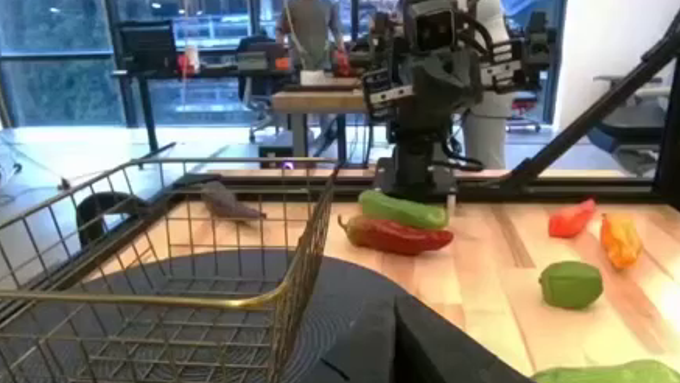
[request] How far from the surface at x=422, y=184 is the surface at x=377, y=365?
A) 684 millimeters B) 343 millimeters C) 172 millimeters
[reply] A) 684 millimeters
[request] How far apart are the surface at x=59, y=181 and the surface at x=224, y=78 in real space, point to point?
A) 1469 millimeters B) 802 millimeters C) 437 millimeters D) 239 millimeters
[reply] A) 1469 millimeters
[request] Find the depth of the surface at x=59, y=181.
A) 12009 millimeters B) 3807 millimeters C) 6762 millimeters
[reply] B) 3807 millimeters
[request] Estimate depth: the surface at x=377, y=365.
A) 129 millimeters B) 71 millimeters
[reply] B) 71 millimeters
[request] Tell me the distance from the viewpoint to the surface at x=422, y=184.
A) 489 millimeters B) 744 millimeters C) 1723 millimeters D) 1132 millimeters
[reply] B) 744 millimeters
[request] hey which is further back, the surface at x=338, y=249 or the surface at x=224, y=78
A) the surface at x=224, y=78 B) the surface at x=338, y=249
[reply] A) the surface at x=224, y=78
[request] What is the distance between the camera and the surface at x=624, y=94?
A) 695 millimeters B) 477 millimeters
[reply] A) 695 millimeters
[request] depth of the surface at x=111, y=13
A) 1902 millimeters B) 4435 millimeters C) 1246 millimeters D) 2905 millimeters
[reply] B) 4435 millimeters
